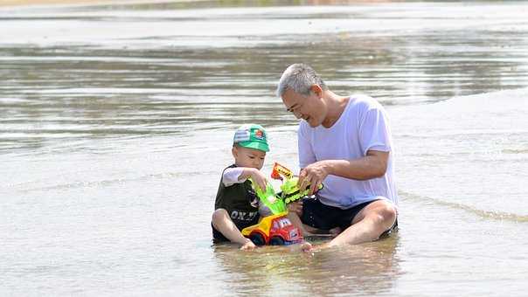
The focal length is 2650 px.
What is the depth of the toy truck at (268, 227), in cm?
1443.0
